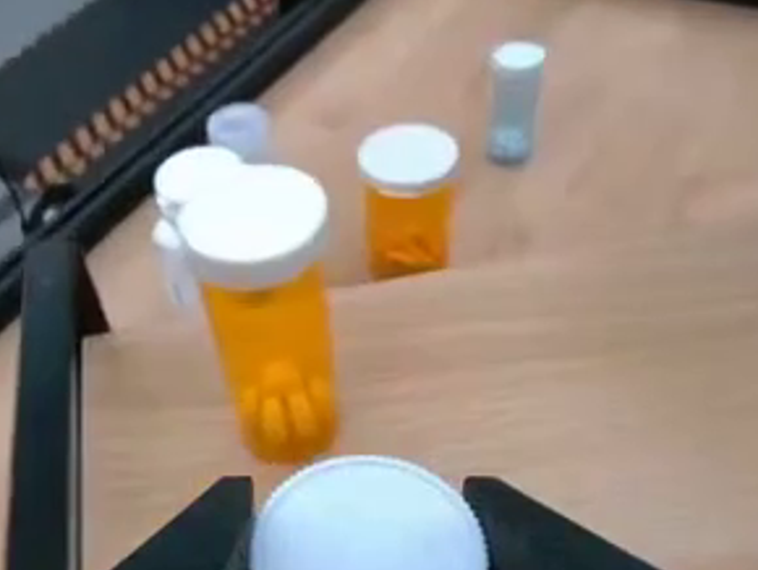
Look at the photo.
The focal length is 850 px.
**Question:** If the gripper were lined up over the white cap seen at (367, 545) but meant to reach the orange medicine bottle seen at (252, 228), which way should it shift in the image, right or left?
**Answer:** left

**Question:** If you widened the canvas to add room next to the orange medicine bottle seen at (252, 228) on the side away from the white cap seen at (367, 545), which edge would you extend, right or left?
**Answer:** left

